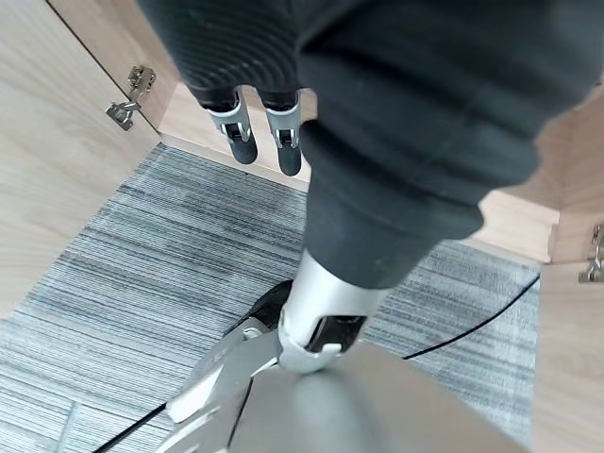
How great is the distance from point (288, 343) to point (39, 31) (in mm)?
427

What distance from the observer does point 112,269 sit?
58.9 cm

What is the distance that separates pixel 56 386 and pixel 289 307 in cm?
69.6

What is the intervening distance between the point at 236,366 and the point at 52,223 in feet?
1.56

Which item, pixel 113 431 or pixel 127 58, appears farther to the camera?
pixel 113 431

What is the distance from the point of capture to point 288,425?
0.10 metres

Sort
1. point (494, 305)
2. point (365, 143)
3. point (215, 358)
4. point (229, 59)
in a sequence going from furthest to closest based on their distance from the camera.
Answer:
point (494, 305), point (215, 358), point (229, 59), point (365, 143)

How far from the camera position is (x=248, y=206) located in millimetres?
629

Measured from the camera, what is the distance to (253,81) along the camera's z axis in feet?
0.30

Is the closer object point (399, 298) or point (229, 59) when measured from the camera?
point (229, 59)

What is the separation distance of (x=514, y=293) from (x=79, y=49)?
861 millimetres

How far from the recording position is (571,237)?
54.3cm

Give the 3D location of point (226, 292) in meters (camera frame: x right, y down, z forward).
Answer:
(-0.169, 0.100, 0.603)

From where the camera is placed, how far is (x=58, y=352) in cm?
56.1

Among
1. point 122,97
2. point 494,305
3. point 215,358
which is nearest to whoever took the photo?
point 215,358

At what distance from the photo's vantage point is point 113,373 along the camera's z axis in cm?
56.6

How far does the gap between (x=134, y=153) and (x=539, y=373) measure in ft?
2.90

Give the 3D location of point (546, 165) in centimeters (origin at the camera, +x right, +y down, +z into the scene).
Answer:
(48.0, -15.7, 59.3)

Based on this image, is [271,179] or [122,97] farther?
[271,179]

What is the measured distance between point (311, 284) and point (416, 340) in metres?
0.61

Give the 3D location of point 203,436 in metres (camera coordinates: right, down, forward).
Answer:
(-0.042, 0.078, 0.119)

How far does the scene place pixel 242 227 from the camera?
24.49 inches

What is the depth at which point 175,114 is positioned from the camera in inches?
22.44
